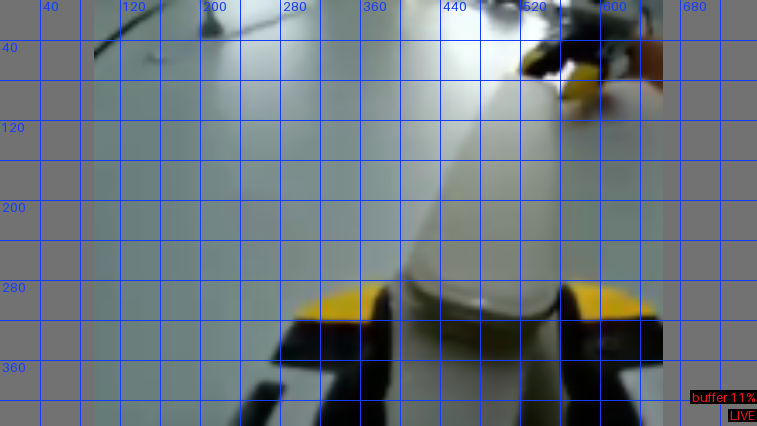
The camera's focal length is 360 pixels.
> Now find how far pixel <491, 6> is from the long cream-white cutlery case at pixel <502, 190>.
73.3 cm
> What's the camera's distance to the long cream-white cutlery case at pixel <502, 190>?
14.3 cm
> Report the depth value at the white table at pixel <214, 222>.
17.0 cm
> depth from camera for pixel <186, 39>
36.8 cm
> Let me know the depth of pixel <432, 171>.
21.0 cm
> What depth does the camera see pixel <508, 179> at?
14.8 cm
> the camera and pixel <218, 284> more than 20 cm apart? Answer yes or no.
No
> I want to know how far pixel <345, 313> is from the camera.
10.4 cm
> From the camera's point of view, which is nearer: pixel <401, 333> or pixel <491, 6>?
Pixel <401, 333>
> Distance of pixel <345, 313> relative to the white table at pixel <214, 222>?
10.1 cm
